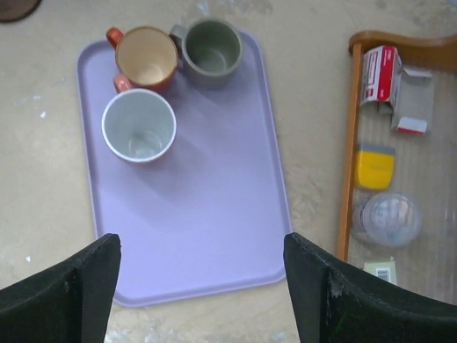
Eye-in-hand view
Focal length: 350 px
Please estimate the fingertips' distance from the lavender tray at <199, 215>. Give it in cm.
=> 25.3 centimetres
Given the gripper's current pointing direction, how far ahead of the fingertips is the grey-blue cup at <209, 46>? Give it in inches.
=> 12.4 inches
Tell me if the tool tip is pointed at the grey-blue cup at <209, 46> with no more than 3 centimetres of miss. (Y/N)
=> N
